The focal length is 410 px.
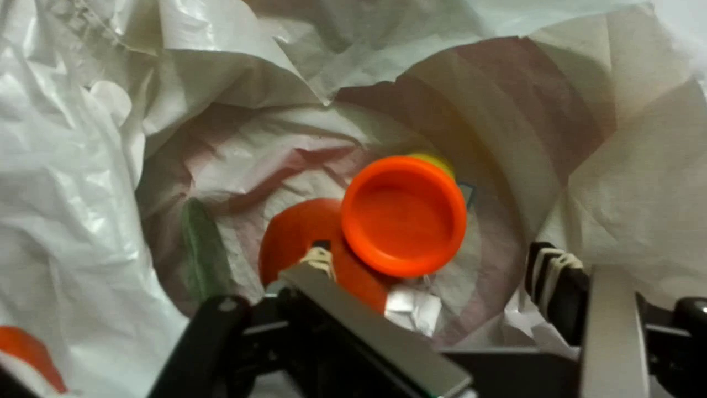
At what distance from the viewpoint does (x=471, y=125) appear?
0.189 metres

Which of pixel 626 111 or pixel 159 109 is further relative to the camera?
pixel 159 109

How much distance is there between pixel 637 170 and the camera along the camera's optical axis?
0.462 ft

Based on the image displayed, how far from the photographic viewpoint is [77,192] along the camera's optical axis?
0.163 m

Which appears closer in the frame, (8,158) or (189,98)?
(8,158)

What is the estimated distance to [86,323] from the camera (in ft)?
0.542

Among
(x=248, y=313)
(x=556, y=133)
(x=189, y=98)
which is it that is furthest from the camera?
(x=189, y=98)

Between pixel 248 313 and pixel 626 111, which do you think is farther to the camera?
pixel 626 111

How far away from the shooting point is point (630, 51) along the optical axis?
143mm

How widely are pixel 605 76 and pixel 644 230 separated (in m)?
0.060

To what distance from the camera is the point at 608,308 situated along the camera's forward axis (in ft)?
0.315

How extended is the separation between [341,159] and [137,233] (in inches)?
4.00

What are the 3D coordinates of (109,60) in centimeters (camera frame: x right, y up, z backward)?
(-11.7, 6.7, -19.3)

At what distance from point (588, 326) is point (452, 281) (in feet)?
0.449

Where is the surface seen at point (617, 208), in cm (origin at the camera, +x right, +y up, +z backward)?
(9.5, -0.2, -14.8)

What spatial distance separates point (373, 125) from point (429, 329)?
0.118m

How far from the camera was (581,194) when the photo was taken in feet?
0.550

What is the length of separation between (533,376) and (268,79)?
0.171 m

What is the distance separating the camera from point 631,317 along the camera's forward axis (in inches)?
3.64

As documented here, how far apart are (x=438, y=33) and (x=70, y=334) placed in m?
0.195

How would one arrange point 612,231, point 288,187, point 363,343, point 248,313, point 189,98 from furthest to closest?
point 288,187 → point 189,98 → point 612,231 → point 248,313 → point 363,343

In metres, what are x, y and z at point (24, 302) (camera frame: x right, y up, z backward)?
(-0.136, -0.042, -0.167)

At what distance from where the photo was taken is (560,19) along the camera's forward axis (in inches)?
5.78
